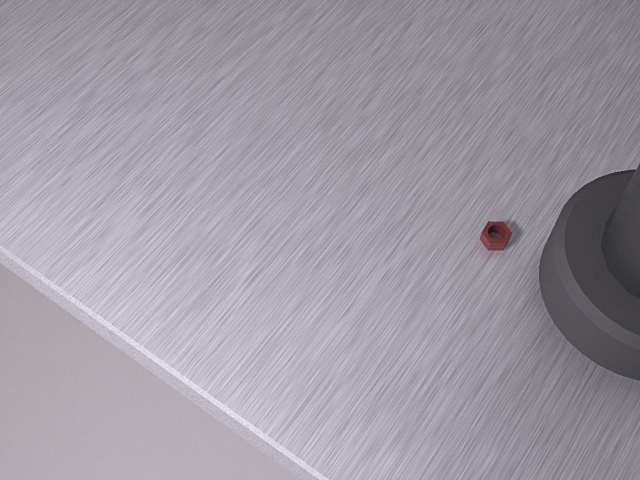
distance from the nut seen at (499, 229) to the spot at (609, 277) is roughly 0.066 metres
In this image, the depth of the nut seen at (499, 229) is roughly 0.393 metres.
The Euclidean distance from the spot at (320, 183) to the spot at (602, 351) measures 0.159 metres.
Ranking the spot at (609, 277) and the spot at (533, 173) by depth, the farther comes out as the spot at (533, 173).
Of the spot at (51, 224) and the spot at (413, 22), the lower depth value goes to the spot at (51, 224).
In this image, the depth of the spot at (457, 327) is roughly 0.369 metres.
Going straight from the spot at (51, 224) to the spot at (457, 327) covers 0.206 metres.
